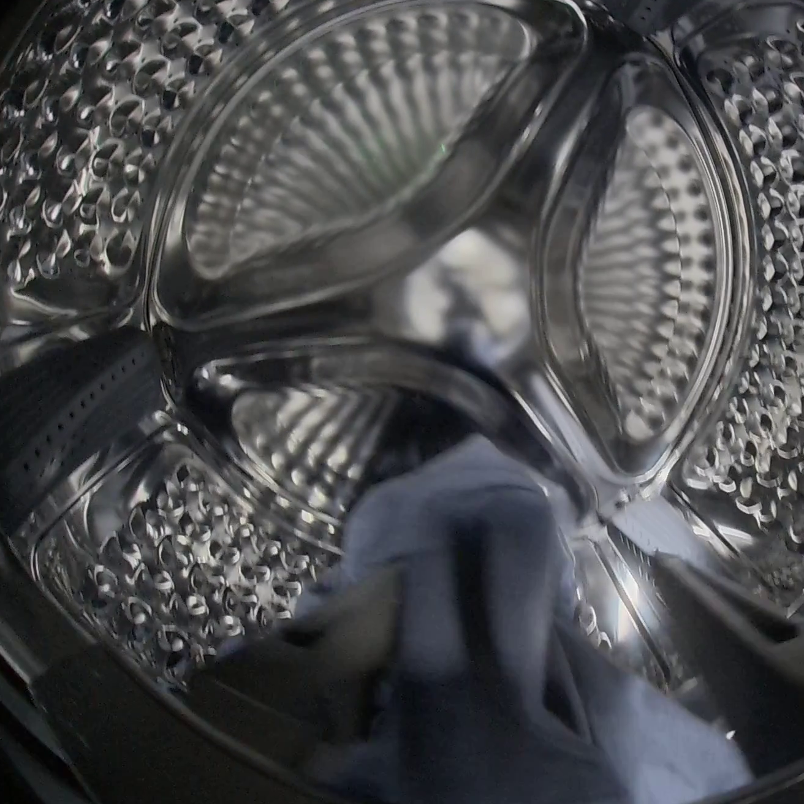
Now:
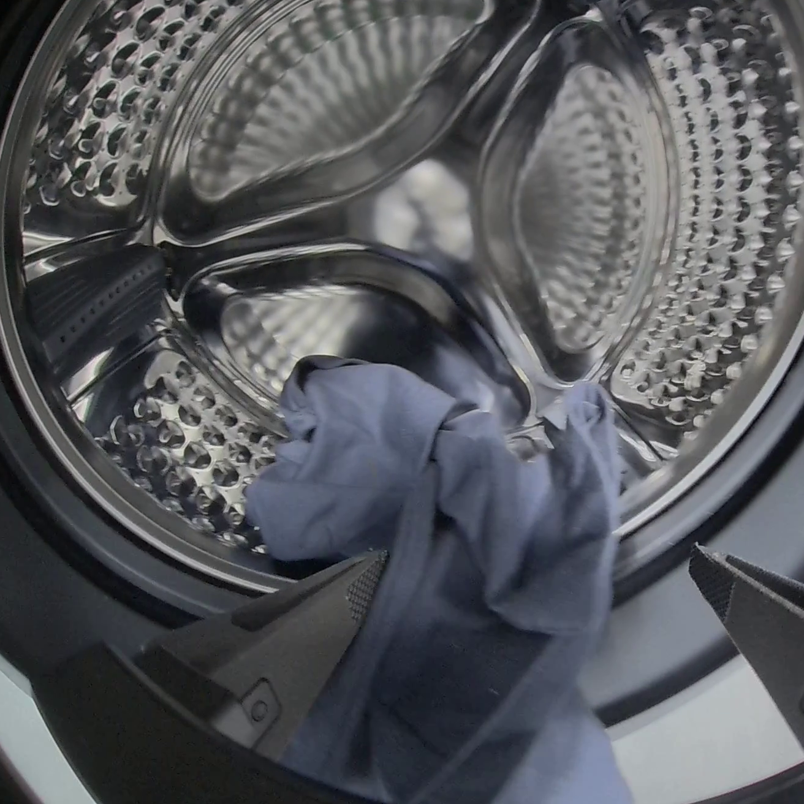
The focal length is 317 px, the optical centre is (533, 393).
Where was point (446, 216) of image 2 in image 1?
[491, 294]
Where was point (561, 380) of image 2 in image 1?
[624, 473]
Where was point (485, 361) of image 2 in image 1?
[537, 459]
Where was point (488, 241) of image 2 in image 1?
[546, 324]
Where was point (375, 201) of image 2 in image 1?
[408, 282]
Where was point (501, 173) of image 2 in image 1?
[560, 245]
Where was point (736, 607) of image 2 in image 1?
on the gripper
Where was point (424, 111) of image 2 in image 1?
[460, 171]
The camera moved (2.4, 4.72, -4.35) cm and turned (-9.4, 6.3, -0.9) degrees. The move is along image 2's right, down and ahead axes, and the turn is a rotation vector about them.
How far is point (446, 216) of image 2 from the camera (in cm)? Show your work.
Match in image 1: (491, 294)
Lens distortion: too large to triangulate
Depth ≈ 22.3 cm
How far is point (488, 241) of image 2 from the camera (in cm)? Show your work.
Match in image 1: (546, 324)
Lens distortion: too large to triangulate
Depth ≈ 24.2 cm
